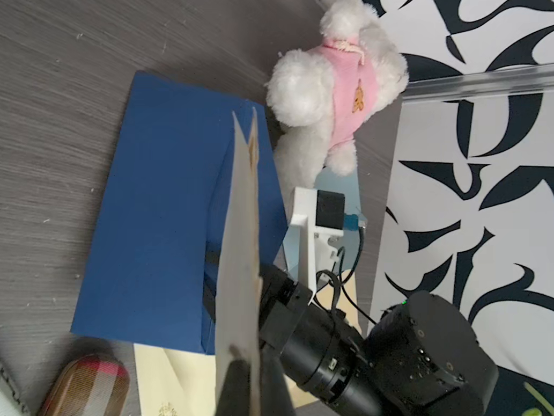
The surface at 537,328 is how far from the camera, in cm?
That's 63.9 cm.
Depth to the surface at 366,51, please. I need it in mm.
Around 471 mm.
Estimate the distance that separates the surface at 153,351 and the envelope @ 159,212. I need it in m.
roughly 0.139 m
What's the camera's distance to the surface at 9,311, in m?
The depth is 0.269 m.
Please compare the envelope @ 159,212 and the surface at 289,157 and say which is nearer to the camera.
Going with the envelope @ 159,212.
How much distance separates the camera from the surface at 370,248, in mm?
It's about 735 mm away.
